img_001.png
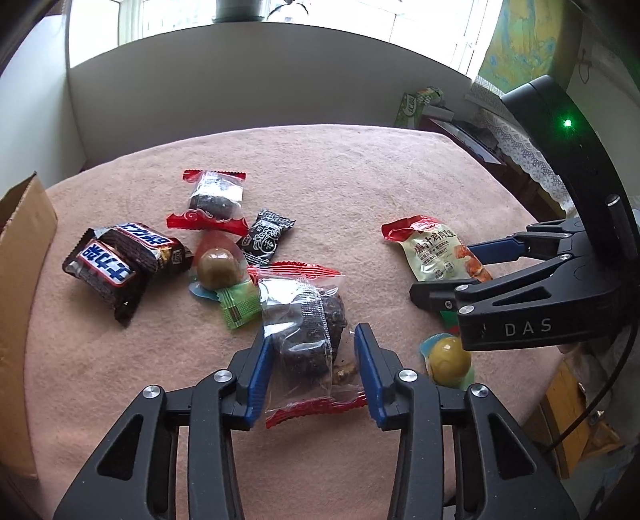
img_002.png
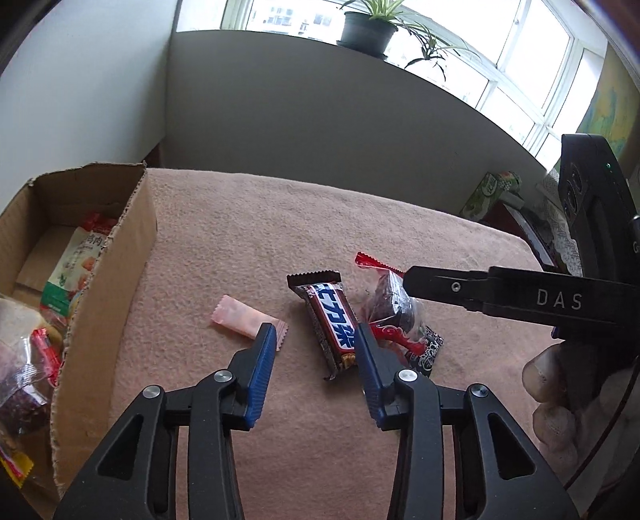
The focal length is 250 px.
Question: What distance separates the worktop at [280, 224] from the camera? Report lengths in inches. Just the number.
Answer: 8.8

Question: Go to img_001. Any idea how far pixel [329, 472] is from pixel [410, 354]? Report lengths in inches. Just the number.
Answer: 3.1

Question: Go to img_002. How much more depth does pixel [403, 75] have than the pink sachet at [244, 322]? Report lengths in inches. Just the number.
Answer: 13.1

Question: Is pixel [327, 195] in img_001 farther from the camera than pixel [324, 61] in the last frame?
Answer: nope

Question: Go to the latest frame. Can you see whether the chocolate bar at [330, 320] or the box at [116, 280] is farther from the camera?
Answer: chocolate bar

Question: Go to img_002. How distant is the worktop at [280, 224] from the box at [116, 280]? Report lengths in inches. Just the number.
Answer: 5.9

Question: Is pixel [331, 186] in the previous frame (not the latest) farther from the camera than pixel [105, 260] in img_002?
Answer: yep

